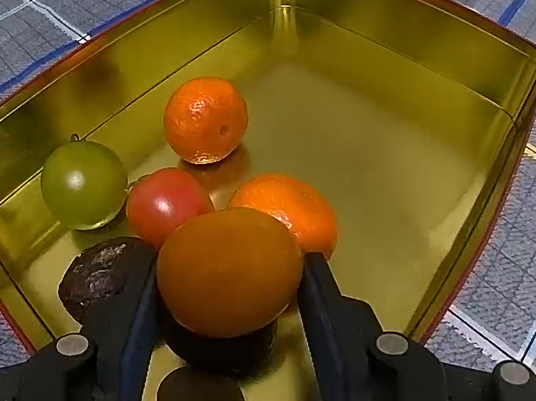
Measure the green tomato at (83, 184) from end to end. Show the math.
Physical size ~ 3.5 cm
Endpoints: (83, 141), (83, 229)
Apparent size = 229 - 141 = 88 px
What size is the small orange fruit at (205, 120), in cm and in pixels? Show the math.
Physical size ~ 3.6 cm
Endpoints: (198, 78), (212, 162)
Apparent size = sqrt((212 - 198)**2 + (162 - 78)**2) = 85 px
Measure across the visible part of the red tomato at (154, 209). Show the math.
Physical size ~ 3.0 cm
Endpoints: (130, 226), (196, 181)
Apparent size = sqrt((196 - 130)**2 + (226 - 181)**2) = 80 px
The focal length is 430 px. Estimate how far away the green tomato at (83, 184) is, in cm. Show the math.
Depth = focal length * physical size / apparent size = 430 * 3.5 / 88 = 17.1 cm
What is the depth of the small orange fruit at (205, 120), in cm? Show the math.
Depth = focal length * physical size / apparent size = 430 * 3.6 / 85 = 18.2 cm
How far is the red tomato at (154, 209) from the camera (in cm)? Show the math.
Depth = focal length * physical size / apparent size = 430 * 3.0 / 80 = 16.1 cm
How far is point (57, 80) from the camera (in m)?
0.18
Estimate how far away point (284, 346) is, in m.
0.14
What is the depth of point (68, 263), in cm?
16.8
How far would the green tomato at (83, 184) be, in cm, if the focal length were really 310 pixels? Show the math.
Depth = focal length * physical size / apparent size = 310 * 3.5 / 88 = 12.3 cm
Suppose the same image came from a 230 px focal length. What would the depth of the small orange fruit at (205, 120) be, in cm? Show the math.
Depth = focal length * physical size / apparent size = 230 * 3.6 / 85 = 9.7 cm
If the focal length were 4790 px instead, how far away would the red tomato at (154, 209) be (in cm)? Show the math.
Depth = focal length * physical size / apparent size = 4790 * 3.0 / 80 = 179.6 cm
